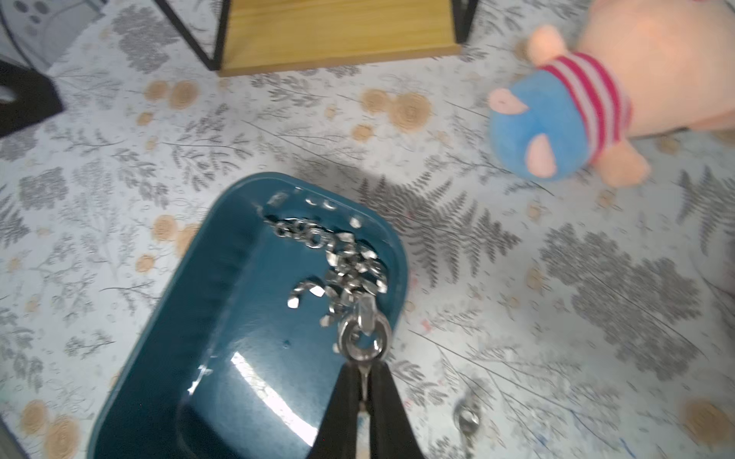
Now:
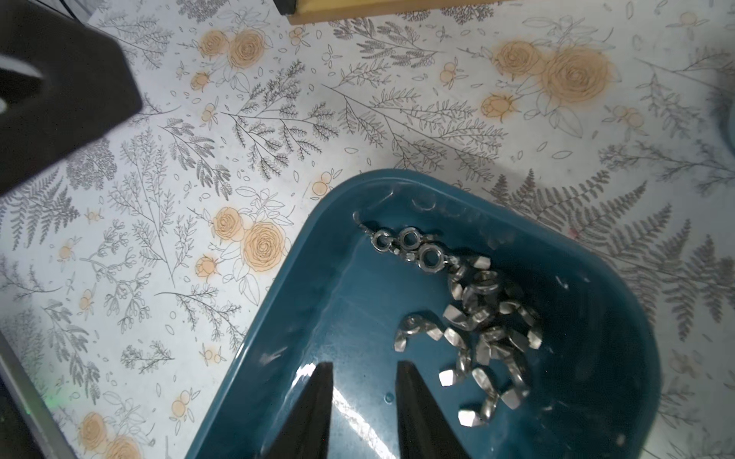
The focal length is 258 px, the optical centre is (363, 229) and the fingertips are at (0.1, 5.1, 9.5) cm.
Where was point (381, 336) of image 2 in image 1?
[280, 299]
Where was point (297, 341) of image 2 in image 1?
[214, 308]
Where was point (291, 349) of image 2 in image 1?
[209, 315]
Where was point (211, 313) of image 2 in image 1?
[148, 300]
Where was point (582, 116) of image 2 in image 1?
[414, 137]
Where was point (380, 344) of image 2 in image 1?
[279, 305]
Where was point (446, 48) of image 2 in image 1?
[329, 94]
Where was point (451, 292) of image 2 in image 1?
[328, 260]
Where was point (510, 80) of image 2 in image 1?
[370, 115]
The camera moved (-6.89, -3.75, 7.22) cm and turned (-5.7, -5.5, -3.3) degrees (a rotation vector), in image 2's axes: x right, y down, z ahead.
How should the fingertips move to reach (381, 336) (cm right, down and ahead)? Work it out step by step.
Same point in image 1: (280, 299)
Lens distortion: small
Without the rotation = (280, 299) rotated by (5.7, 5.5, 3.3) degrees = (305, 267)
Parallax in x = 305 − 381 = -76 px
Pixels from centre = 305 − 363 = -58 px
Depth = (focal length × move right − pixels from centre × move ahead) ÷ parallax = (258 × (-6.89) − (-58) × 7.22) ÷ (-76) = (-1777.62 − (-418.76)) ÷ (-76) = -1358.86 ÷ (-76) = 17.9 cm
Right of the camera ≈ 1.3 cm
Down from the camera ≈ 6.9 cm
Offset = (right, down, depth) − fingertips = (1.3, 6.9, 17.9) − (0.1, 5.1, 9.5) = (1.2, 1.8, 8.4) cm
Would the fingertips close on that exact spot? no
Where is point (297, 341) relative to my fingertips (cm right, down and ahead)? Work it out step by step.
Same point in image 1: (214, 308)
Lens distortion: small
Without the rotation = (214, 308) rotated by (5.7, 5.5, 3.3) degrees = (245, 270)
Parallax in y = 270 − 341 = -71 px
Pixels from centre = 270 − 229 = 41 px
Depth = (focal length × move down − pixels from centre × move ahead) ÷ parallax = (258 × (-3.75) − 41 × 7.22) ÷ (-71) = (-967.5 − 296.02) ÷ (-71) = -1263.52 ÷ (-71) = 17.8 cm
Right of the camera ≈ -4.5 cm
Down from the camera ≈ 7.2 cm
Offset = (right, down, depth) − fingertips = (-4.5, 7.2, 17.8) − (0.1, 5.1, 9.5) = (-4.6, 2.1, 8.3) cm
Would the fingertips close on that exact spot? no
